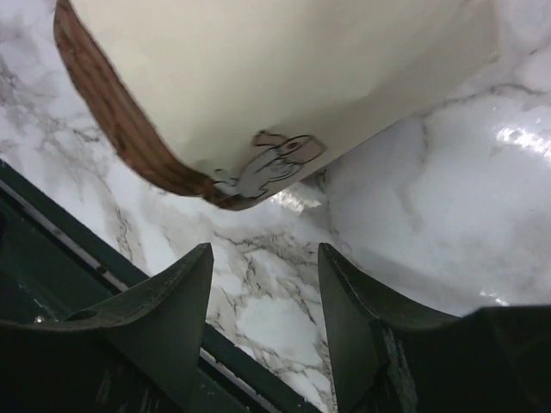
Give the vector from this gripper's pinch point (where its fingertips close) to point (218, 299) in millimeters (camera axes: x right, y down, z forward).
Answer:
(-34, 41, 75)

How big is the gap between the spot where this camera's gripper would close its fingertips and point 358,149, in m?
0.07

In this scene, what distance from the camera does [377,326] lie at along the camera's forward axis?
6.6cm

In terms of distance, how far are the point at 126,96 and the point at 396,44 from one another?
2.92 inches

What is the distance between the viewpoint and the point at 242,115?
0.298 feet

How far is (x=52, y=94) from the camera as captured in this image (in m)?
0.27

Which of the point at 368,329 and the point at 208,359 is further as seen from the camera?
the point at 208,359

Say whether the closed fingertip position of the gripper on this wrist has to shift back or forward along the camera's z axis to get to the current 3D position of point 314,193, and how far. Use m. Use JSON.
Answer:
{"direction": "forward", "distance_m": 0.038}

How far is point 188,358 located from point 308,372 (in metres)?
0.12

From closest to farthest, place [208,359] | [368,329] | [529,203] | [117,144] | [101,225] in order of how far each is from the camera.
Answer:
[368,329], [117,144], [529,203], [208,359], [101,225]

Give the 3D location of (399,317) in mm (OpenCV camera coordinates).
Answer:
(26, 23, 71)

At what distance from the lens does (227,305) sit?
0.727 ft

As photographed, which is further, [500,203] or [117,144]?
[500,203]

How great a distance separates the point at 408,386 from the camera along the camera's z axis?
2.24 inches

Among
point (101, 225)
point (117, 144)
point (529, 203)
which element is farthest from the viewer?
point (101, 225)

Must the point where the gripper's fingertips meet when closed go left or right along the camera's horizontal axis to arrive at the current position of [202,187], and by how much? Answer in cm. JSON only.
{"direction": "left", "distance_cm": 1.8}

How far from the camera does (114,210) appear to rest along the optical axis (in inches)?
10.13

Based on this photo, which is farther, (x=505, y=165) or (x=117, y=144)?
(x=505, y=165)

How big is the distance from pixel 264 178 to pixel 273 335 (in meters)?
0.13

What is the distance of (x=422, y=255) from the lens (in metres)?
0.17

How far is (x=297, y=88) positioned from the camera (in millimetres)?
89

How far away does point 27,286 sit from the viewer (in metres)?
0.32

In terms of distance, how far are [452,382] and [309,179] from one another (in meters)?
0.15

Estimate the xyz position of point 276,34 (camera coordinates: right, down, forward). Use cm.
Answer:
(0.0, -4.2, 8.0)

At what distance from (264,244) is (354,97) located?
12.7cm

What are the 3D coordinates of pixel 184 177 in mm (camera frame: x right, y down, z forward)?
(-29, -9, 105)

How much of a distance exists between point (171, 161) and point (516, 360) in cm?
9.1
